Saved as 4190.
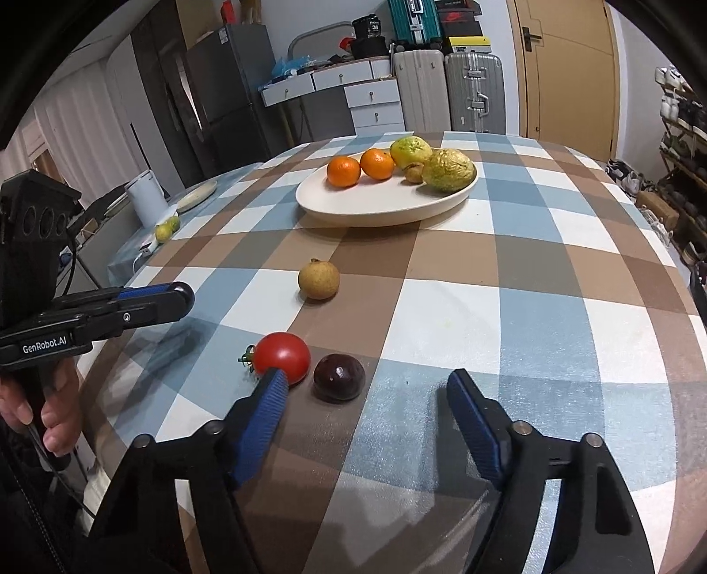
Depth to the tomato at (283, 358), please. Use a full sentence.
Along the camera's viewing axis, the tomato at (283, 358) is 13.3 cm out.
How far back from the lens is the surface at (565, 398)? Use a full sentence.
The estimated depth of the surface at (565, 398) from the camera is 11.0 cm.
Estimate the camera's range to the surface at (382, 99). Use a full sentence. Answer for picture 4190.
The surface at (382, 99) has a depth from the camera of 139.3 cm.
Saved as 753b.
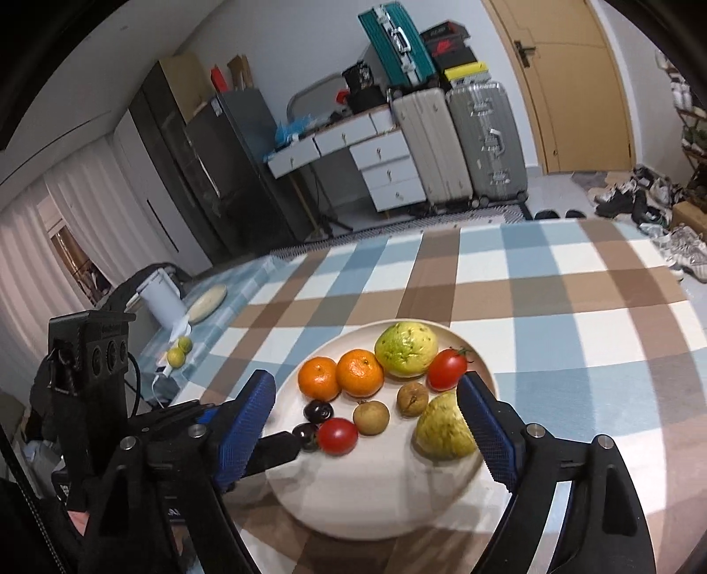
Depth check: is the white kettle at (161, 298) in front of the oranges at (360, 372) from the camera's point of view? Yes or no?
no
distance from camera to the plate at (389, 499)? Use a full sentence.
From where the picture was taken, the plate at (389, 499) is about 15.8 cm away.
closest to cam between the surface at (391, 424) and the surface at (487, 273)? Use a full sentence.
Of the surface at (391, 424) and the surface at (487, 273), the lower depth value goes to the surface at (391, 424).
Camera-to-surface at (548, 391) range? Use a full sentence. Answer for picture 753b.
The camera depth at the surface at (548, 391) is 17.2 cm.
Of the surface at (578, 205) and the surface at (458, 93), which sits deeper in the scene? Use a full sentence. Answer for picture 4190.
Of the surface at (578, 205) and the surface at (458, 93), the one sitting further away is the surface at (458, 93).
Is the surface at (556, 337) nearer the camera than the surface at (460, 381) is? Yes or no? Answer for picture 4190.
no
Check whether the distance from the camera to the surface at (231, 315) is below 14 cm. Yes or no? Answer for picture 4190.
no
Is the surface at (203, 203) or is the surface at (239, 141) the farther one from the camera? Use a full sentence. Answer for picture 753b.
For the surface at (203, 203) versus the surface at (239, 141), the deeper object is the surface at (203, 203).
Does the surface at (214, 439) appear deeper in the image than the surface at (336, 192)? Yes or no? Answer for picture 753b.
no
